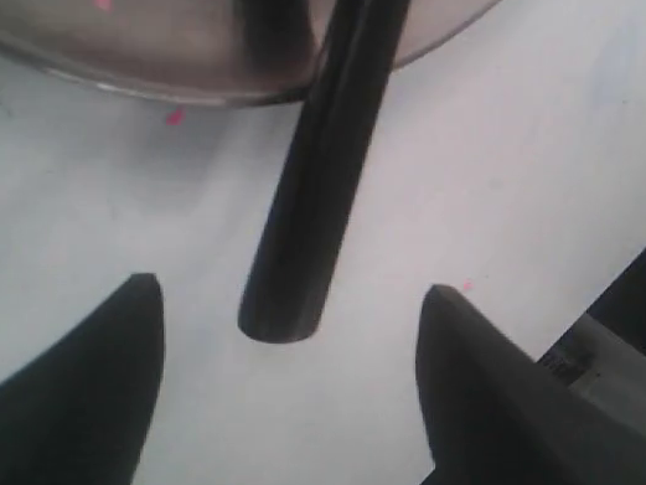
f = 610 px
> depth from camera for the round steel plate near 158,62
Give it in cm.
11.5
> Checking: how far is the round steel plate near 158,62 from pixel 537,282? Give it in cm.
30.1
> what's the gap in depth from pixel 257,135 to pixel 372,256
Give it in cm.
7.2
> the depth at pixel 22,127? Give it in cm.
11.7
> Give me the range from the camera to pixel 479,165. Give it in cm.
25.7
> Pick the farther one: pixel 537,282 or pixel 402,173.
pixel 537,282
